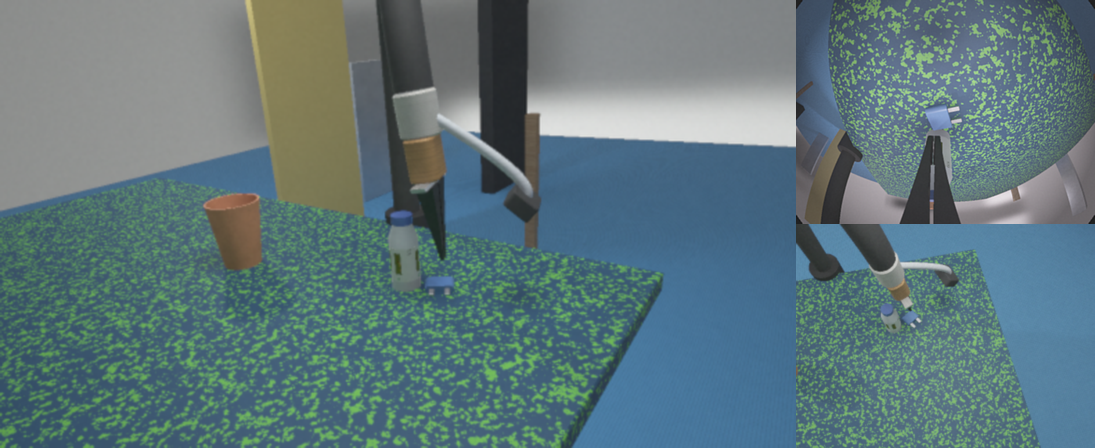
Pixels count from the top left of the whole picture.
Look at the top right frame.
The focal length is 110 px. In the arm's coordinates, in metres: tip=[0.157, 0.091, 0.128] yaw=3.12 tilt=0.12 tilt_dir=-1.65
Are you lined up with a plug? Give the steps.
Plug: at (941, 116)
Going straight down, the gripper lands at: (935, 117)
Offset right in the picture ≈ 0.009 m
Offset up in the picture ≈ 0.002 m
Picture right, in the arm's axes = (cos(yaw), sin(yaw)) = (cos(3.12), sin(3.12)) = (-1.000, 0.022)
Picture up, in the arm's axes = (-sin(yaw), cos(yaw)) = (-0.022, -1.000)
Move = offset right × picture right + offset up × picture up = 0.009 × (-1.000, 0.022) + 0.002 × (-0.022, -1.000) = (-0.009, -0.002) m
Goal = tip + move = (0.157, 0.091) + (-0.009, -0.002) = (0.148, 0.089) m
Length of the move = √((-0.009)² + (-0.002)²) = 0.009 m
Lined up (within 0.02 m)? 0.009 < 0.02, so yes
